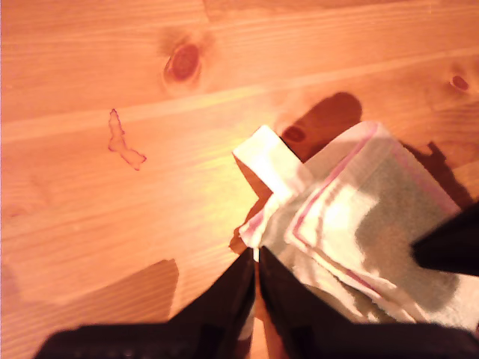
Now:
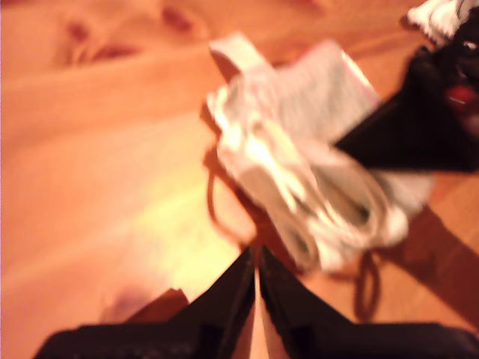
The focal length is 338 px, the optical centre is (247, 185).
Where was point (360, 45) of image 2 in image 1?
out of view
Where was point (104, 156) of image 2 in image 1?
[287, 28]
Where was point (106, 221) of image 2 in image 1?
[284, 77]
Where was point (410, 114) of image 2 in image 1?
out of view
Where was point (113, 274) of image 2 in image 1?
[284, 114]
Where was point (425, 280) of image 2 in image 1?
out of view
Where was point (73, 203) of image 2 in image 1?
[265, 58]
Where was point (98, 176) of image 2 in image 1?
[282, 42]
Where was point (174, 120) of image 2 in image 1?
[340, 11]
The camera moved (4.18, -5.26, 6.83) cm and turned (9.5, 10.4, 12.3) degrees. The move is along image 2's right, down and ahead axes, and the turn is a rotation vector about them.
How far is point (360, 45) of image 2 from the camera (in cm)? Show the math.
In image 1: out of view, so can't triangulate
Depth: about 32.0 cm
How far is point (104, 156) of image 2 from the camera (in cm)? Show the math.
In image 1: (287, 28)
Lens distortion: small
Without the rotation = (287, 28) rotated by (-9.5, -10.4, -12.3) degrees = (199, 93)
Shift in x = 199 - 104 = 95 px
Pixels from centre = 199 - 247 = -48 px
Depth = (focal length * move right - pixels from centre * move ahead) / shift = (338 * 4.18 - (-48) * 6.83) / 95 = (1412.84 - (-327.84)) / 95 = 1740.68 / 95 = 18.3 cm
